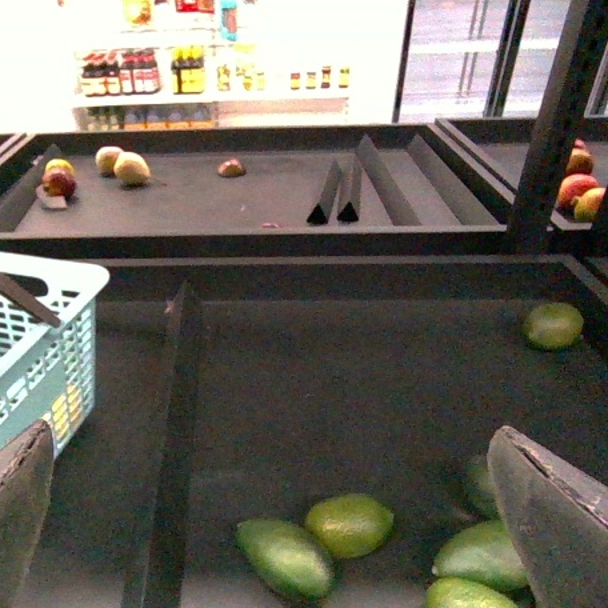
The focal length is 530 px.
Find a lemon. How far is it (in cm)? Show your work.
Position in the image: (352, 524)
Edge pixels: (325, 546), (374, 500)
Size in pixels = sqrt((374 - 325)**2 + (546 - 500)**2) = 67 px
Physical size ~ 6.6 cm
Distance = focal length * physical size / size in pixels = 530 * 6.6 / 67 = 52.2 cm
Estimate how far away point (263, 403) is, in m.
0.69
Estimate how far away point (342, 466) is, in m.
0.60
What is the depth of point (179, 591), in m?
0.48
